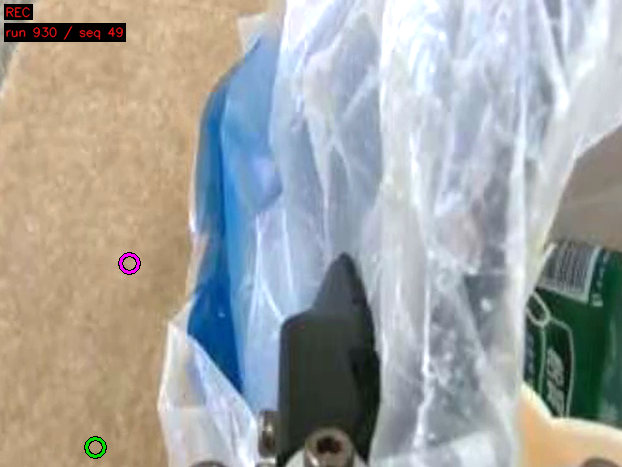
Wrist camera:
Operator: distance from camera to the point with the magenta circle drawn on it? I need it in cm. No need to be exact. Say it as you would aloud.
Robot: Forty-two centimetres
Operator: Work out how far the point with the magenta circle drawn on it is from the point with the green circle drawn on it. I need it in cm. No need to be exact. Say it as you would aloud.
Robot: Ten centimetres
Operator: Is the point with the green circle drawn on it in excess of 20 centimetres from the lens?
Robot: Yes
